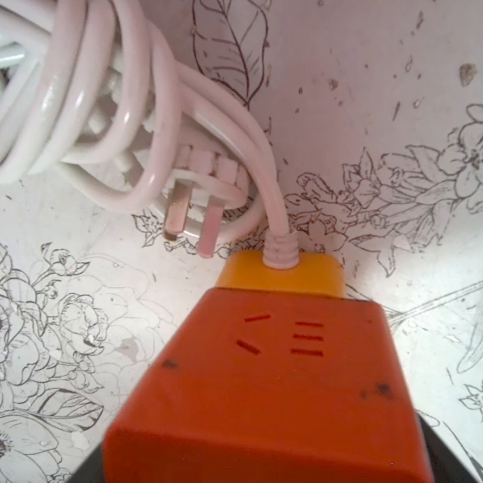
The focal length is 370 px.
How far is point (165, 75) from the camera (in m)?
0.109
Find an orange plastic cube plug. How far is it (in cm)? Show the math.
Pixel: (264, 414)
Endpoints: (124, 404), (412, 404)
Apparent size = 412 − 124 = 288 px
Actual size ≈ 5.7 cm
Distance = focal length × actual size / apparent size = 370 × 5.7 / 288 = 7.3 cm
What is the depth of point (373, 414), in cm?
7.1
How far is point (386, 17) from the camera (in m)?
0.121
